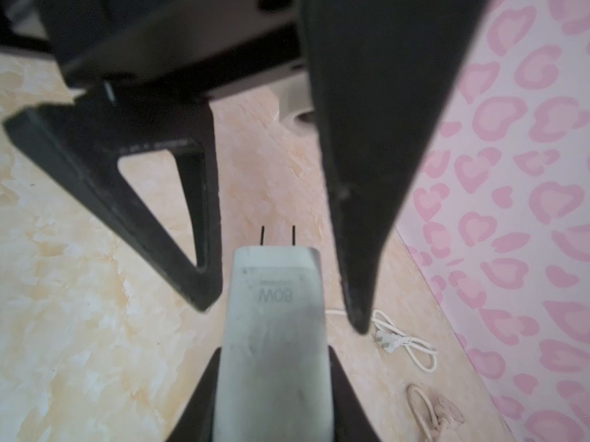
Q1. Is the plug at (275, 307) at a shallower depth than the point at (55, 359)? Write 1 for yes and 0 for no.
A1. 1

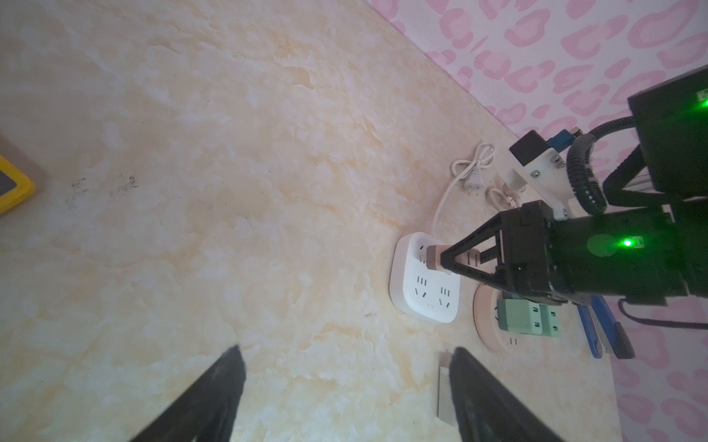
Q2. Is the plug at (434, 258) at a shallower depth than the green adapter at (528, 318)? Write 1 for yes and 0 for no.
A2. 1

